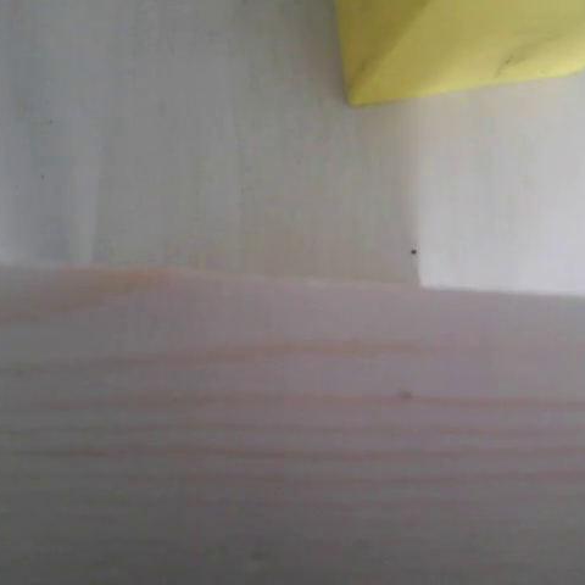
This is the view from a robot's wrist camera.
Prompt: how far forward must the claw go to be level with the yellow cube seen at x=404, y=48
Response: 1.8 cm

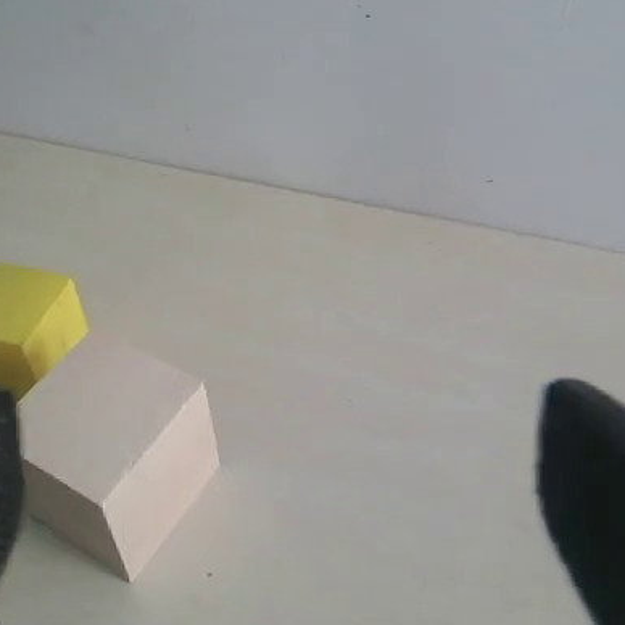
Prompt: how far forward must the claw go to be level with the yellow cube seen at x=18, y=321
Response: 33.1 cm

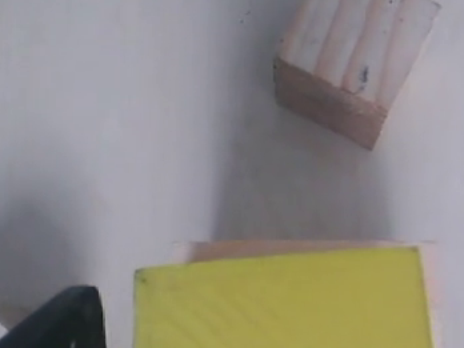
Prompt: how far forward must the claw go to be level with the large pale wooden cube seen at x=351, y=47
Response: 15.1 cm

